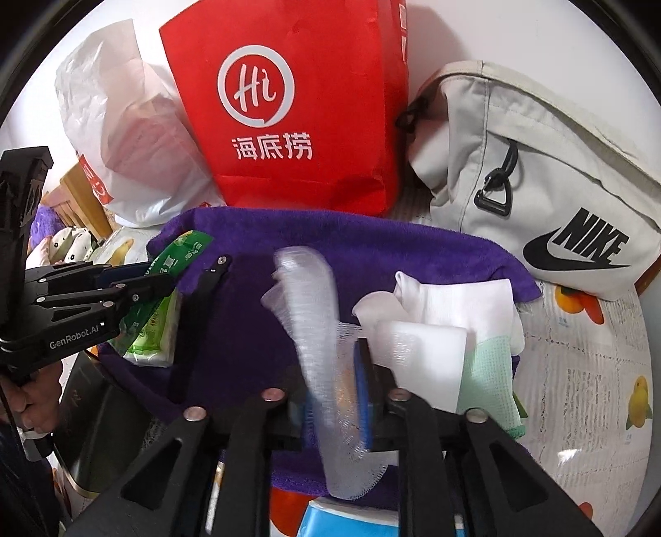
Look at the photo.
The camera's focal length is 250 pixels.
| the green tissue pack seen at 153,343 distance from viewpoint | 170mm |
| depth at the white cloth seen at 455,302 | 152mm |
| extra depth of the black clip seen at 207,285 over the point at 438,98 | 60mm |
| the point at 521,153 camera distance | 139mm |
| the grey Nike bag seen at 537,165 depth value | 135mm |
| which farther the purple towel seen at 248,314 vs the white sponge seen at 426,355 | the purple towel |
